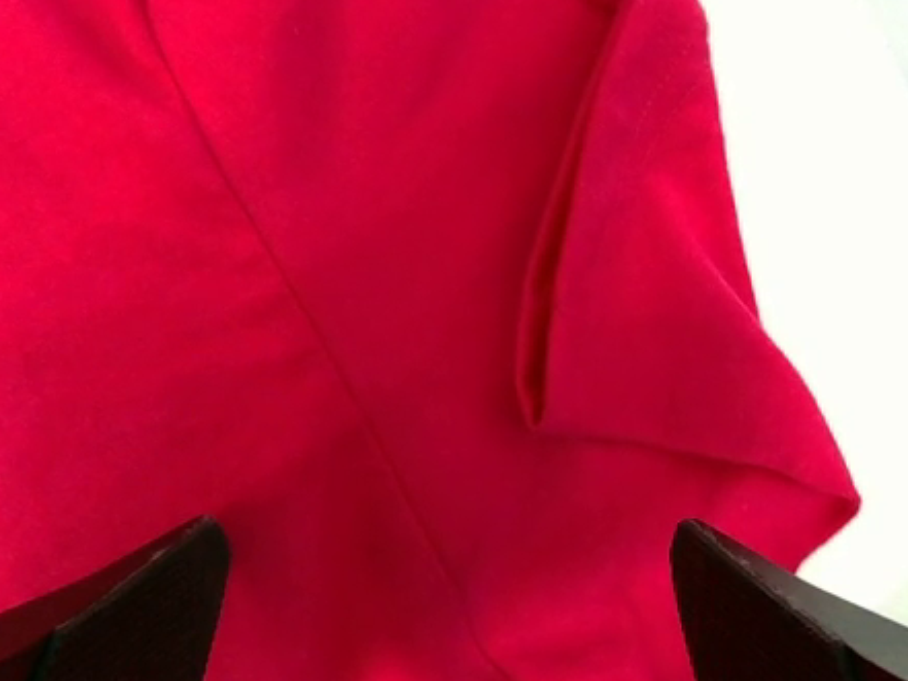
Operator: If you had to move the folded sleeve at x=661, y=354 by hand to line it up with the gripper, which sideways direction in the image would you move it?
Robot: left
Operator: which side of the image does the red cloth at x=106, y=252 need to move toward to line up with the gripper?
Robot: right
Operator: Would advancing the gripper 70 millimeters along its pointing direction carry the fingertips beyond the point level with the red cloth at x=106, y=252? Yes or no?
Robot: yes
